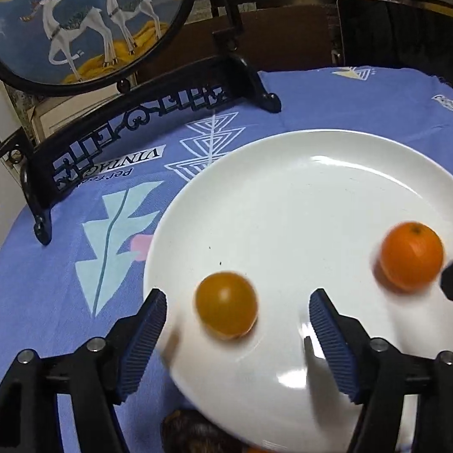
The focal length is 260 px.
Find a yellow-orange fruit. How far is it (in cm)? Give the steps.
Location: (226, 304)
Endpoints: (194, 306), (258, 306)
Size in pixels = 258 - 194 = 64 px
Actual size ≈ 3.3 cm
Distance from the camera = focal length · actual size / size in pixels = 260 · 3.3 / 64 = 13.4 cm
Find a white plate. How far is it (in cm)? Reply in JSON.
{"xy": [325, 187], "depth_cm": 21.4}
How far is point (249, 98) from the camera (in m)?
0.379
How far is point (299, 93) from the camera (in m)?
0.383
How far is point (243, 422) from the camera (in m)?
0.093
